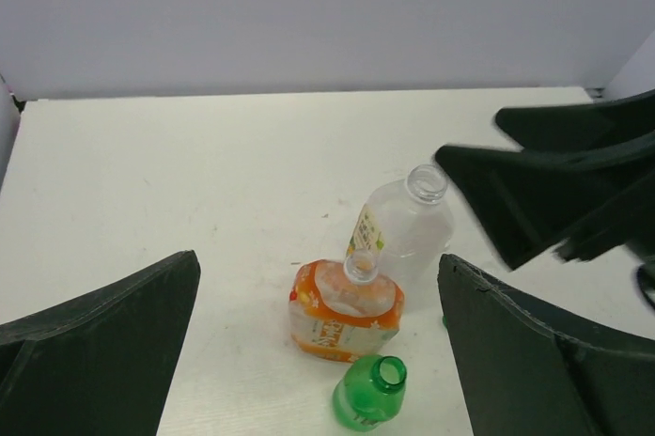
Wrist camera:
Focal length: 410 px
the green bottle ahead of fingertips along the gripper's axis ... 2.5 cm
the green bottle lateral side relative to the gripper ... right
